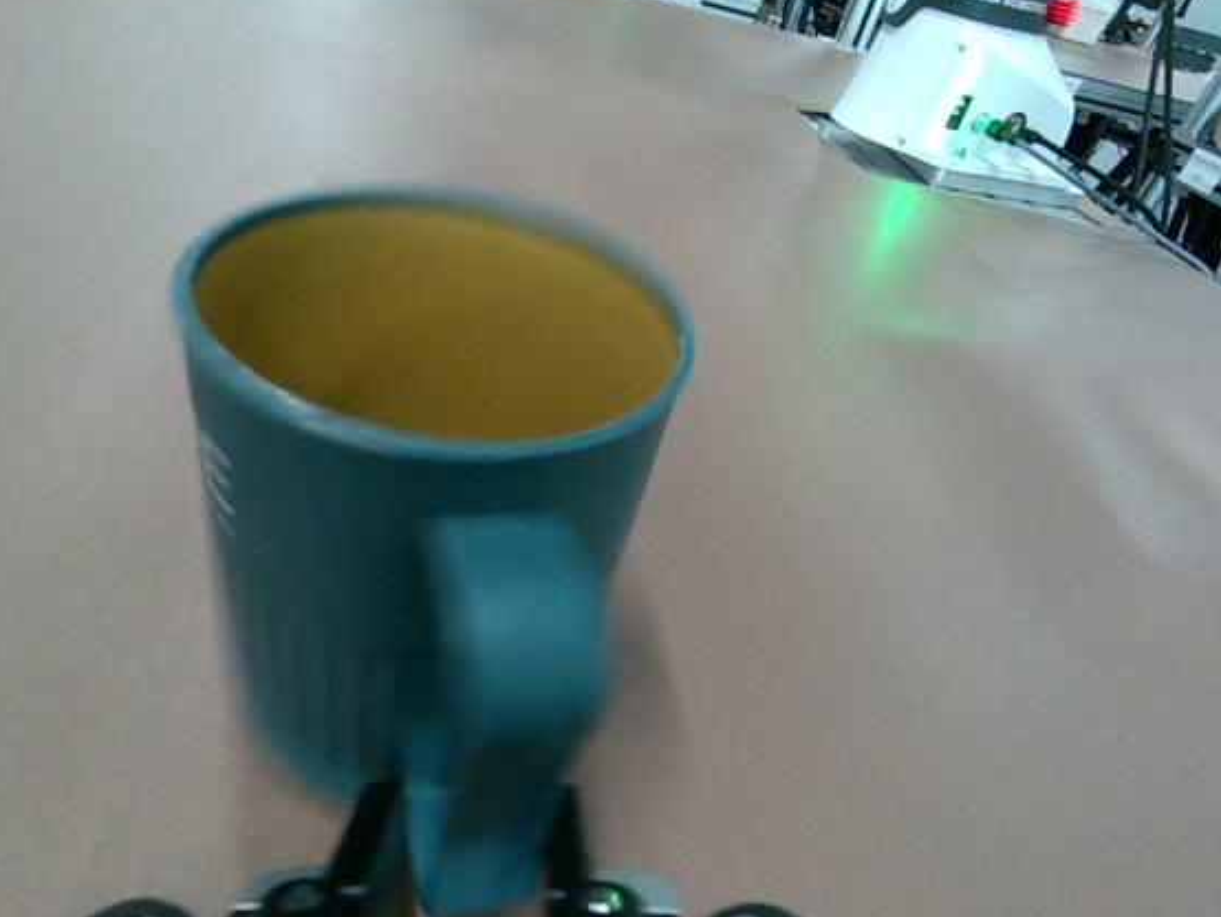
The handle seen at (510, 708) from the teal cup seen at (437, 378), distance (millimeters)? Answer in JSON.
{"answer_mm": 92}

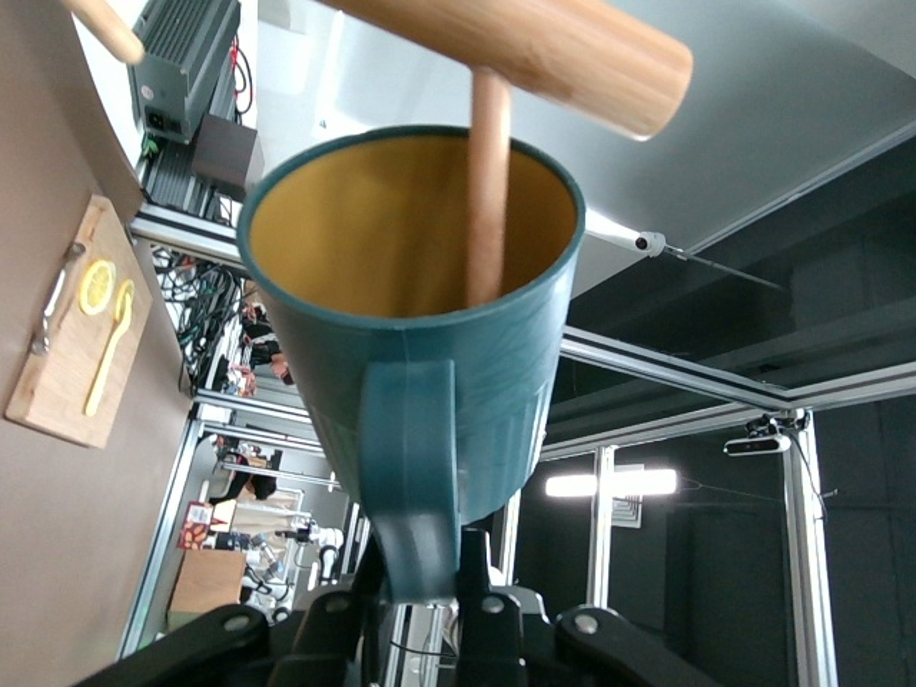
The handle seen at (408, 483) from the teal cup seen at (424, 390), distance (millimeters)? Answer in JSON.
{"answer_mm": 15}

